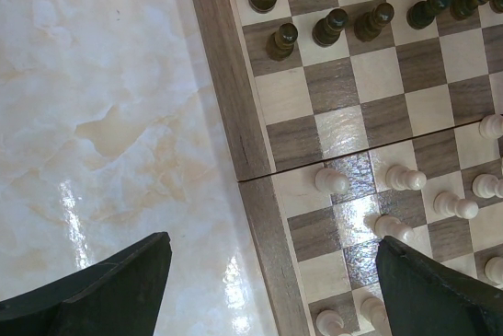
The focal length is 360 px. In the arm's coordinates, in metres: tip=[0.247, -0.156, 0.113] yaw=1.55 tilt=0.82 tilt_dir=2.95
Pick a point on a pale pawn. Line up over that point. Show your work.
Pale pawn: pixel (330, 323)
Going straight down, the gripper lands at: (251, 222)
Error right in the image ~ 0.048 m
Error up in the image ~ -0.066 m
Image right, in the arm's axes = (cos(yaw), sin(yaw)) = (cos(1.55), sin(1.55)) = (0.021, 1.000)
Image up, in the arm's axes = (-sin(yaw), cos(yaw)) = (-1.000, 0.021)
Move = error right * image right + error up * image up = 0.048 * (0.021, 1.000) + (-0.066) * (-1.000, 0.021) = (0.067, 0.047) m
Target = tip + move = (0.247, -0.156) + (0.067, 0.047) = (0.314, -0.109) m
Distance to move = sqrt(0.067**2 + 0.047**2) = 0.082 m
Lined up to begin with (within 0.02 m)? 0.082 >= 0.02, so no
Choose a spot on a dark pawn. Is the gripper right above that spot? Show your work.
Dark pawn: pixel (328, 28)
Going straight down, the gripper lands at: (251, 222)
Error right in the image ~ 0.041 m
Error up in the image ~ 0.109 m
Image right, in the arm's axes = (cos(yaw), sin(yaw)) = (cos(1.55), sin(1.55)) = (0.021, 1.000)
Image up, in the arm's axes = (-sin(yaw), cos(yaw)) = (-1.000, 0.021)
Move = error right * image right + error up * image up = 0.041 * (0.021, 1.000) + 0.109 * (-1.000, 0.021) = (-0.108, 0.043) m
Target = tip + move = (0.247, -0.156) + (-0.108, 0.043) = (0.139, -0.113) m
Distance to move = sqrt((-0.108)**2 + 0.043**2) = 0.116 m
Lined up (within 0.02 m)? 0.116 >= 0.02, so no
